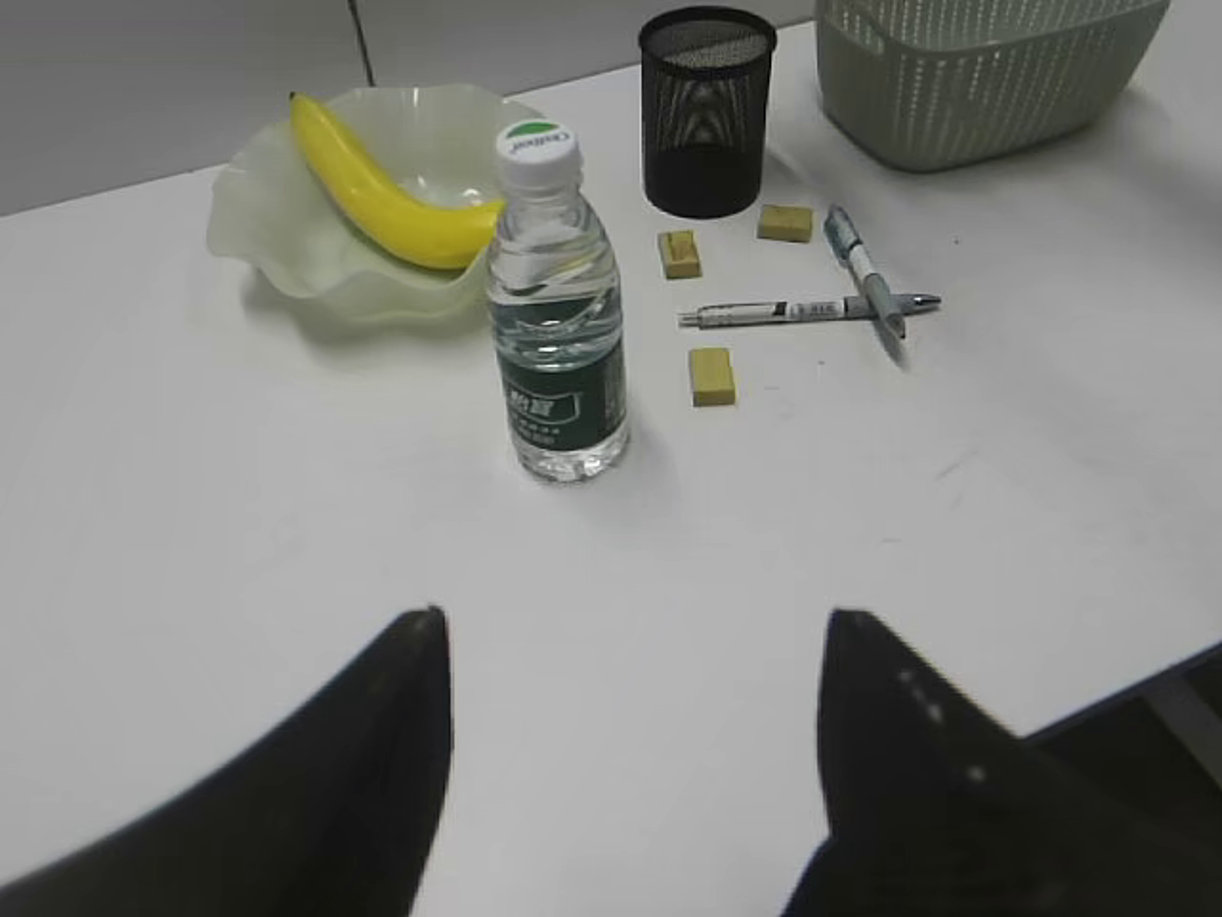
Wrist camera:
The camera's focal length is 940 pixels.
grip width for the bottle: 55 mm
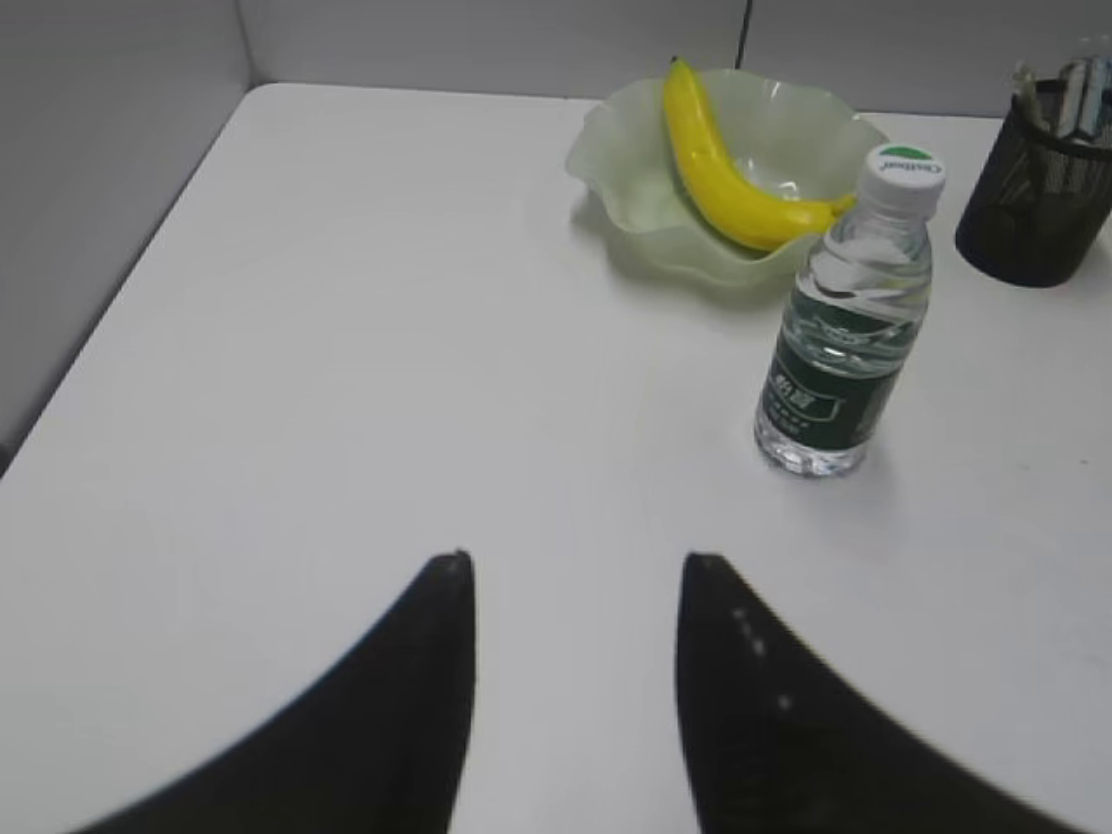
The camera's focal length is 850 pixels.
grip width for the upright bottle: 57 mm
